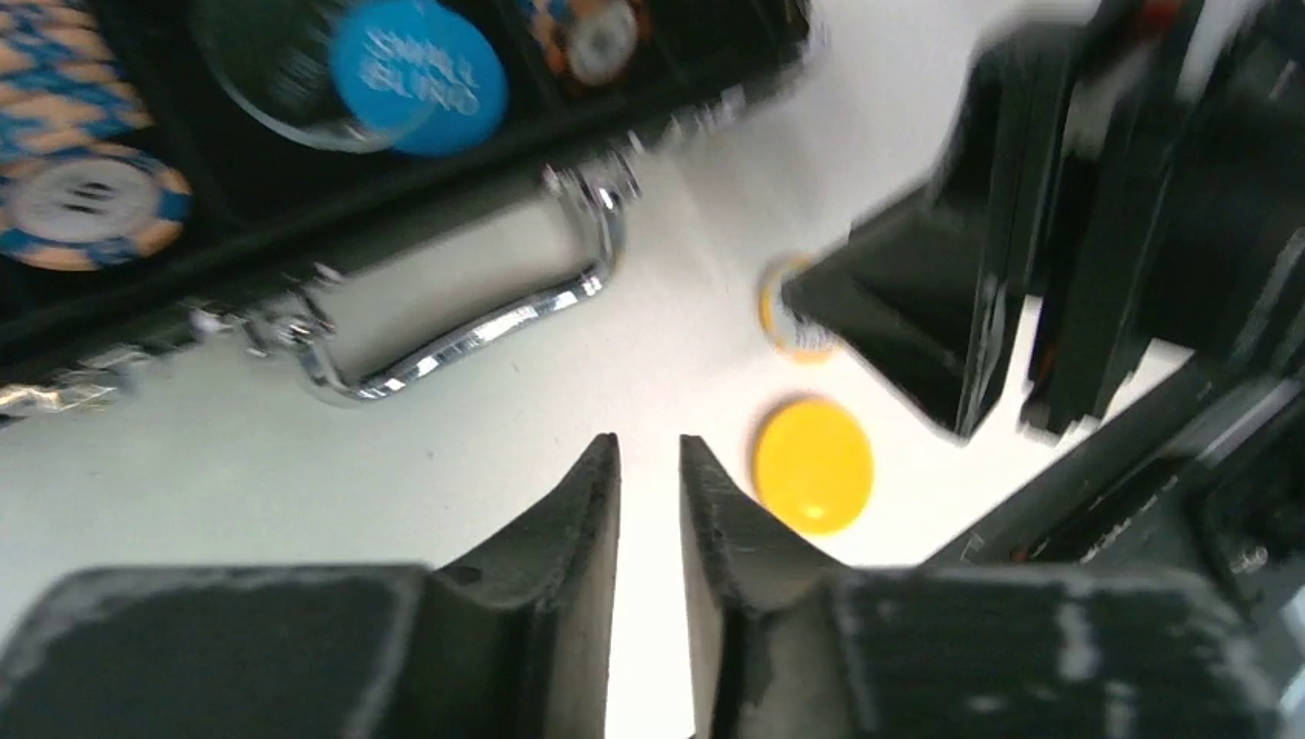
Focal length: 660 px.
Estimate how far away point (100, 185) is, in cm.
15.6
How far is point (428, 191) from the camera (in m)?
0.172
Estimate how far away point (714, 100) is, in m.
0.207
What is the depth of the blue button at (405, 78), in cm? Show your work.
Real size ≈ 5.0 cm
Edge pixels: (334, 78), (505, 78)
Apparent size = 505 - 334 = 171 px
Distance = focal length × real size / apparent size = 660 × 5.0 / 171 = 19.3 cm
